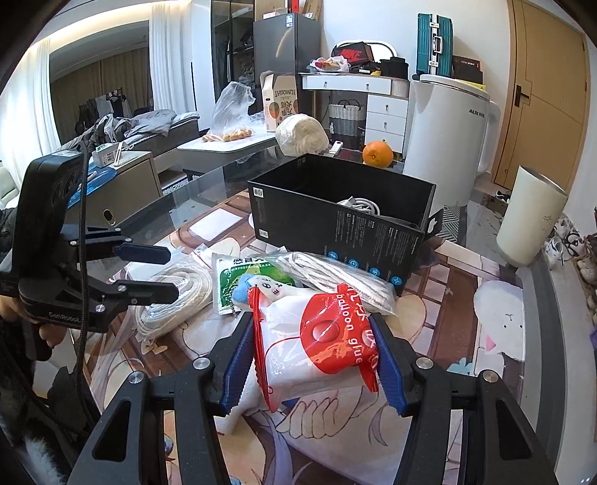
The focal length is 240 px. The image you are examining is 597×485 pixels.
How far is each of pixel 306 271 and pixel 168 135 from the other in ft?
6.257

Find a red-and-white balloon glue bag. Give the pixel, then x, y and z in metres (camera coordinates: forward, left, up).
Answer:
(321, 351), at (0.089, -0.009, -0.044)

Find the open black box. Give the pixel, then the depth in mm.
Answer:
(340,213), 192 mm

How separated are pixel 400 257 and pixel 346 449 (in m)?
0.151

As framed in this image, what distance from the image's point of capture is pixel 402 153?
175.2 centimetres

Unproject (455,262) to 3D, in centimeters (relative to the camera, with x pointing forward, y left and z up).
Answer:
(23.6, -18.7, -2.0)

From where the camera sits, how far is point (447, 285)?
209 mm

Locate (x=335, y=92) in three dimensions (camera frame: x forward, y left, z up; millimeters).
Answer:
(2123, -362, 1610)

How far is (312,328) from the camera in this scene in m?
0.098

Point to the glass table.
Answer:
(492, 266)

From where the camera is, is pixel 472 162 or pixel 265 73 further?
pixel 265 73

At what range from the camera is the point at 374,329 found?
9.4cm

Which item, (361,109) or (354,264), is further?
(361,109)

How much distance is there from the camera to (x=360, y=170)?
278 mm

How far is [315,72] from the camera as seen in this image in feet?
5.746

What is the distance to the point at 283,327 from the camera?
0.101m

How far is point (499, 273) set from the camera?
21.5 cm

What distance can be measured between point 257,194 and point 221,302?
11.3 cm

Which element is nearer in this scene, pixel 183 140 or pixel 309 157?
pixel 309 157

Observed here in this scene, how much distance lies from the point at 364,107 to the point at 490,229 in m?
1.937
